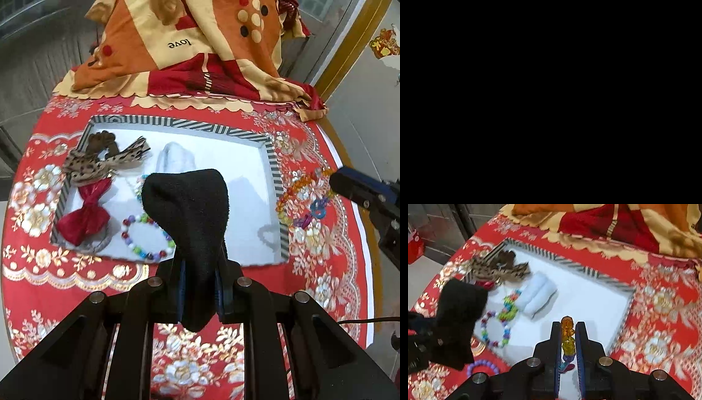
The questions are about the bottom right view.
The length of the folded white cloth located at (538, 297) is what? Round it.
Answer:
approx. 8 centimetres
What's the folded white cloth located at (538, 297)'s width? Round it.
Answer:
approx. 5 centimetres
Estimate the distance from the camera to the folded white cloth located at (538, 297). Round it.
Answer:
approx. 31 centimetres
